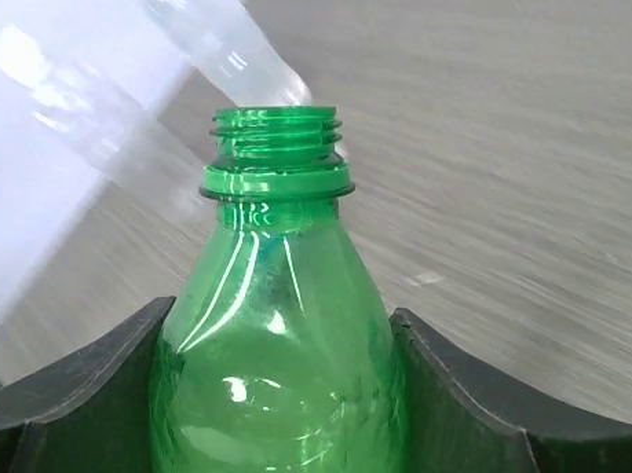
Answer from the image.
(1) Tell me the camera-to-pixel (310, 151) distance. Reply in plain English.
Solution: From the lens, pixel (310, 151) is about 107 millimetres away.
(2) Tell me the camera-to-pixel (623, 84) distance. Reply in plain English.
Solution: From the lens, pixel (623, 84) is about 372 millimetres away.
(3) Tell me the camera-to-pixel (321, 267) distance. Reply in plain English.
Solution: From the lens, pixel (321, 267) is about 107 millimetres away.
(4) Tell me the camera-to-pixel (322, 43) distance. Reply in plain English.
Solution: From the lens, pixel (322, 43) is about 557 millimetres away.
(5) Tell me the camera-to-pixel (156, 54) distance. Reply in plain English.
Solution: From the lens, pixel (156, 54) is about 689 millimetres away.
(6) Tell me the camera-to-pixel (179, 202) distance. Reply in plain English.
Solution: From the lens, pixel (179, 202) is about 497 millimetres away.
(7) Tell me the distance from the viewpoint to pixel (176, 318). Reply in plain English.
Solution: From the viewpoint of this photo, pixel (176, 318) is 113 millimetres away.
